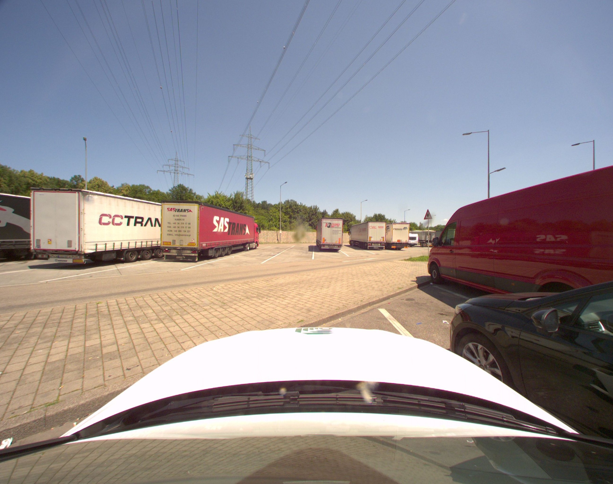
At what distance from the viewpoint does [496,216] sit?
16.9ft

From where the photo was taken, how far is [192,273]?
35.6ft

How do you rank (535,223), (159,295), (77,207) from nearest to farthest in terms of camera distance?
(535,223) → (159,295) → (77,207)

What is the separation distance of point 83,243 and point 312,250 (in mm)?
21439

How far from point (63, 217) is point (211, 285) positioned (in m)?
10.7

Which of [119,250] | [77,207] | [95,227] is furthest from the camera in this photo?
[119,250]

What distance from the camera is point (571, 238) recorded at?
3.51 m

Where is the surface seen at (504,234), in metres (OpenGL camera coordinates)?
(4.11, 0.13, -4.86)

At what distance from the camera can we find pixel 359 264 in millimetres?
13953

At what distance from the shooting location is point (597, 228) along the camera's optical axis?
319cm

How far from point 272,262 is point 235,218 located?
8.18 m

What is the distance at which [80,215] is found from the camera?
1142 cm

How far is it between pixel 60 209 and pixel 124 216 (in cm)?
286

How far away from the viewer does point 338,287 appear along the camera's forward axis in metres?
6.98

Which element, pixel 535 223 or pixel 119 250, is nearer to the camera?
pixel 535 223

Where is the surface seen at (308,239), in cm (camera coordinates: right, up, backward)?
(-67, 19, -5461)

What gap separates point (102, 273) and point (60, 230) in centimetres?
326

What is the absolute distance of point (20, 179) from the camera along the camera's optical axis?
73.0m

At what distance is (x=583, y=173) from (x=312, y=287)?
5.74 metres

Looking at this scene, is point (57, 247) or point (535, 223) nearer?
point (535, 223)

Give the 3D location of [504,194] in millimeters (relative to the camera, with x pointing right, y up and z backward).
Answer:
(4247, 998, -5030)

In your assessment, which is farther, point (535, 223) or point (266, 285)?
point (266, 285)

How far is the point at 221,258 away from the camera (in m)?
18.5
